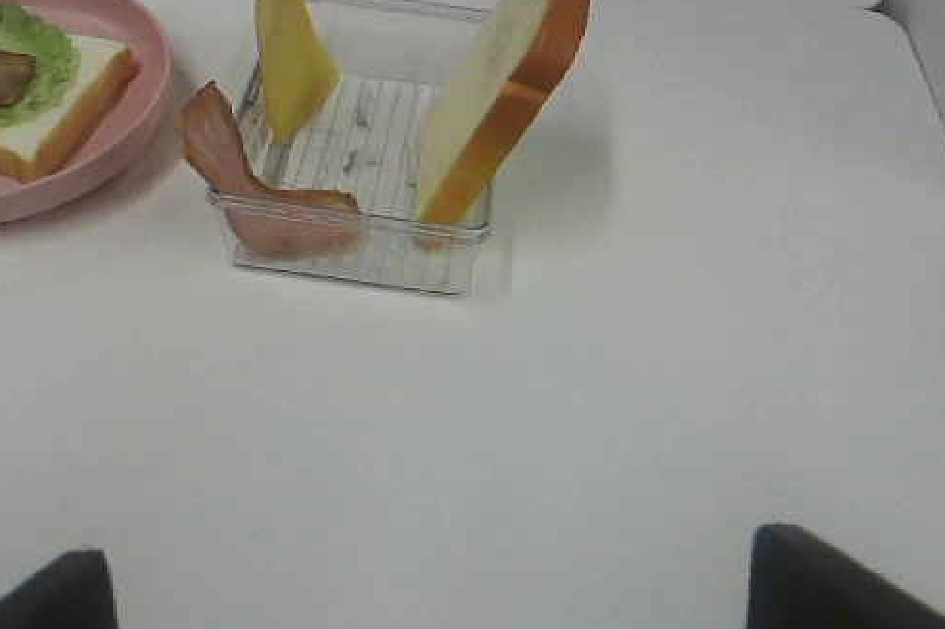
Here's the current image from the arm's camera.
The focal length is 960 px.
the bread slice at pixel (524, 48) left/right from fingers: right by 5.2 centimetres
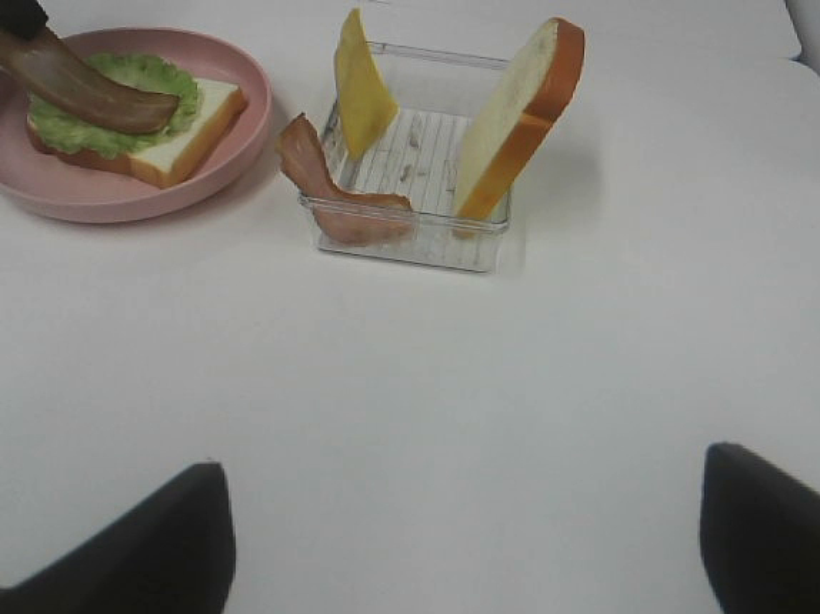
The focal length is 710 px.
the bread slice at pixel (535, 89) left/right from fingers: right by 5.2 centimetres
